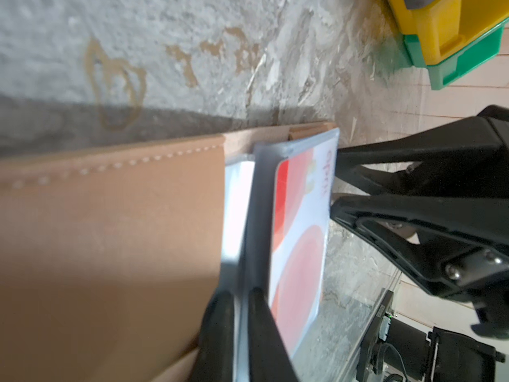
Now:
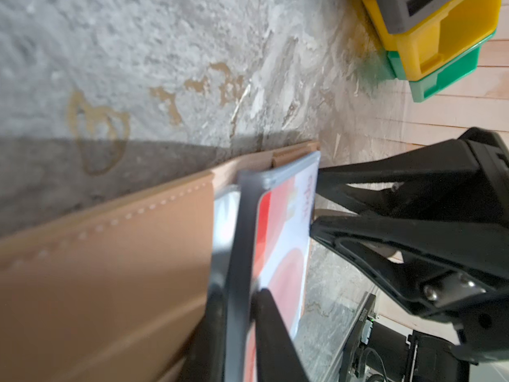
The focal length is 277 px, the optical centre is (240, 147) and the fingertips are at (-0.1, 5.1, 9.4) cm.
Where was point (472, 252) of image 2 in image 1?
[501, 227]
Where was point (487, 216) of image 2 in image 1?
out of view
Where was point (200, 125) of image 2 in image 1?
[216, 91]
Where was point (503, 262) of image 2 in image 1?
out of view
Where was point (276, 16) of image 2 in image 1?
out of view
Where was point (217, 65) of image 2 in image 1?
[232, 30]
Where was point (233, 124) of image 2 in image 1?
[249, 93]
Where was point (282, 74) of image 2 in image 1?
[297, 47]
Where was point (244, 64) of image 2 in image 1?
[260, 32]
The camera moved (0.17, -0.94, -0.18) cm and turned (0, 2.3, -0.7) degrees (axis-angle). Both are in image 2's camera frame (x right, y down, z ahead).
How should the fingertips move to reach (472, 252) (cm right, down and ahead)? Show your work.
In image 1: (501, 227)
Lens distortion: small, but non-square pixels can throw off triangulation
Estimated depth ≈ 11.3 cm
Right of the camera ≈ 9.6 cm
Down from the camera ≈ 4.0 cm
Offset = (right, down, depth) − fingertips = (9.6, 4.0, 11.3) − (-0.1, 5.1, 9.4) = (9.7, -1.1, 1.9) cm
If I closed now, would that point be between the fingertips? no
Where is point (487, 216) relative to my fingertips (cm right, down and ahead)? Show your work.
In image 1: out of view, so can't triangulate
Estimated depth ≈ 12.9 cm
Right of the camera ≈ 11.6 cm
Down from the camera ≈ 3.0 cm
Offset = (right, down, depth) − fingertips = (11.6, 3.0, 12.9) − (-0.1, 5.1, 9.4) = (11.7, -2.1, 3.5) cm
If I closed now, would that point be between the fingertips? no
